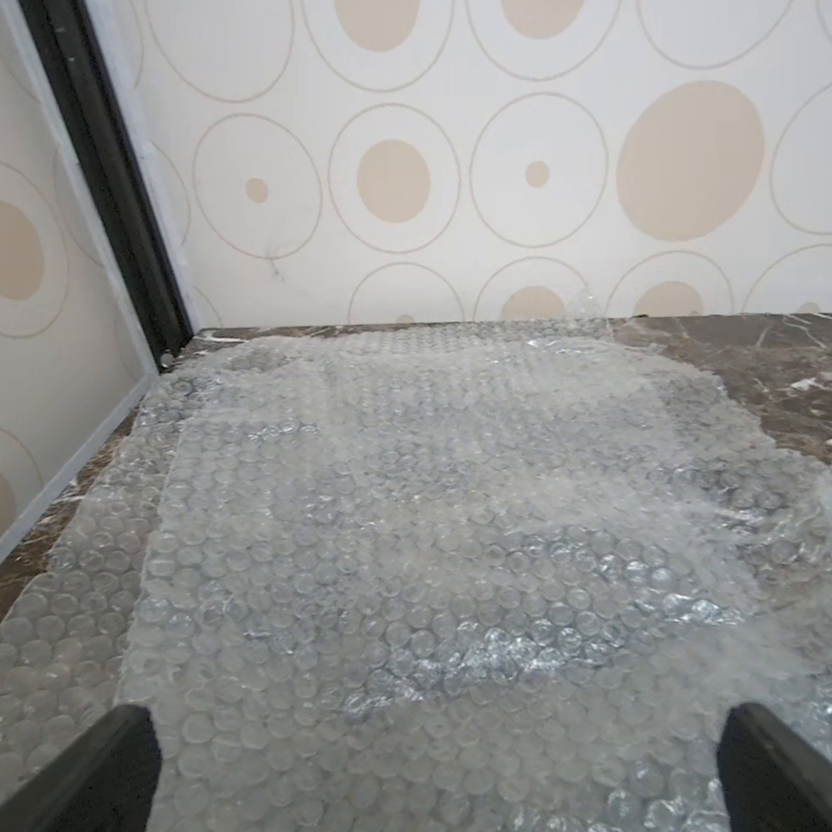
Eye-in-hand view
The overlapping sheets at (423, 522) sits 19 centimetres from the gripper's fingertips.
